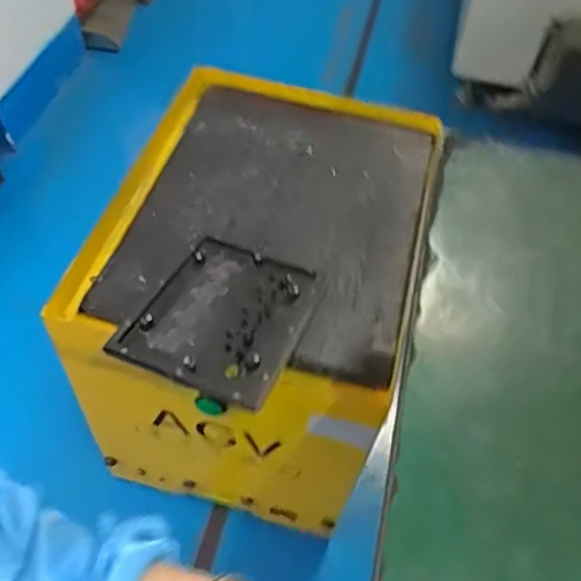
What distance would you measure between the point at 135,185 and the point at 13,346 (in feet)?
2.521

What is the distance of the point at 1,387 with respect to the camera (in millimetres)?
1447

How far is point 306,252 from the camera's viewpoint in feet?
2.825

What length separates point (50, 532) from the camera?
14.89 inches

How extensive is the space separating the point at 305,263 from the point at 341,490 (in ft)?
1.456

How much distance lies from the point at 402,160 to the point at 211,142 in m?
0.306

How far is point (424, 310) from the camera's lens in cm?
53.3

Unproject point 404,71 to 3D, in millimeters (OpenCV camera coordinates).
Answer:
(360, -691, 1938)

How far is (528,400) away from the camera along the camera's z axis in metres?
0.494

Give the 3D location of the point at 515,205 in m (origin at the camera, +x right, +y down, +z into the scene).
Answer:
(0.219, -0.083, 0.597)

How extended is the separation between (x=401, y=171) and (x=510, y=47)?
3.204 feet

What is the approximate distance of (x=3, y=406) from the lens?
143.4 centimetres

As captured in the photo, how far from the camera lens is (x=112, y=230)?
85.9 centimetres

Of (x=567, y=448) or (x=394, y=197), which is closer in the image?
(x=567, y=448)

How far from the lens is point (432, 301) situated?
21.19 inches

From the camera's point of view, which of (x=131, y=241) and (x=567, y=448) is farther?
(x=131, y=241)

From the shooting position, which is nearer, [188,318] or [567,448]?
[567,448]

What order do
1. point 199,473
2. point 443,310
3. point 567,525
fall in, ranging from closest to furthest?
point 567,525, point 443,310, point 199,473

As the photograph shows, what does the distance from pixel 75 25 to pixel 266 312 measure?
4.694ft

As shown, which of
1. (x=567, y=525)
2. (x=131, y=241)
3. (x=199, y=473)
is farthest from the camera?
(x=199, y=473)

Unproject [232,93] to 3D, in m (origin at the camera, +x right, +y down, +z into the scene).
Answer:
(-0.097, -0.330, 1.028)

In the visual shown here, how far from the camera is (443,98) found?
6.290ft

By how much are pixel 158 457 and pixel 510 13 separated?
1440 mm
